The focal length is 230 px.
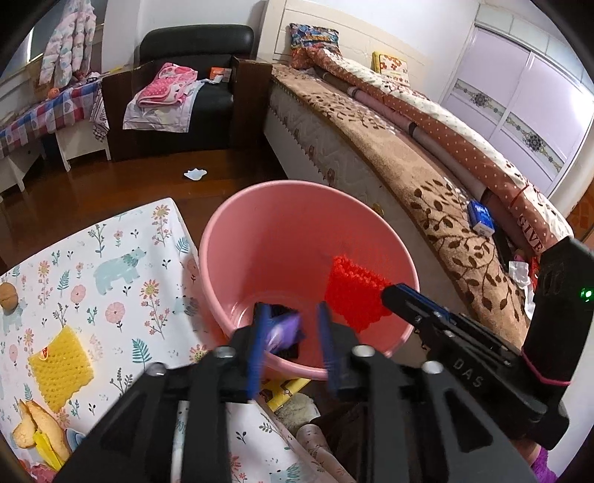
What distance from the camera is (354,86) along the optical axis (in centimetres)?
82.7

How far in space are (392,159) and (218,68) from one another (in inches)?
51.06

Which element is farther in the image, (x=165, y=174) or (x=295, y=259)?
(x=165, y=174)

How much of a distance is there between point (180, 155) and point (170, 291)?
3.984 ft

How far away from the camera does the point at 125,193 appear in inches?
34.00

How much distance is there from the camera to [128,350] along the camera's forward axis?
0.146 metres

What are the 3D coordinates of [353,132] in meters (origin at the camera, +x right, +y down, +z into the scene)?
(0.158, -0.325, 0.550)

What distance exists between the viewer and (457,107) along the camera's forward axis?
6.128 ft

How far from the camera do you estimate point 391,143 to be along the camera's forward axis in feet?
1.760

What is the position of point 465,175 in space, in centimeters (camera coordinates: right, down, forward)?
(46.8, -20.9, 47.7)

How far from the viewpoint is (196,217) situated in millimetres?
875

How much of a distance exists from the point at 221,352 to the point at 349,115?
754 mm

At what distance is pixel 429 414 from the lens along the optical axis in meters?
0.045

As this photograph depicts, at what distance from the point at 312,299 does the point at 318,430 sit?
0.238 metres

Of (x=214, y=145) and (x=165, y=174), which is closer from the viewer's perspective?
(x=165, y=174)

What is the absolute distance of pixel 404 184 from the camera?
430 millimetres

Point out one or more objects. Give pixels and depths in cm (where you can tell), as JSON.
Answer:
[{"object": "walnut", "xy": [8, 295]}, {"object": "small white scrap", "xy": [196, 172], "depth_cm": 103.2}, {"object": "animal cloth", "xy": [111, 267], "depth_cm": 18.2}, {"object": "big bed", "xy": [426, 174], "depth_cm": 45.9}, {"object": "pink bucket", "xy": [260, 223], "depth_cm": 28.2}, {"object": "yellow net square", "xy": [61, 366]}]

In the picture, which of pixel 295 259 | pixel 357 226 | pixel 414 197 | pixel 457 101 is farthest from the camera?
pixel 457 101
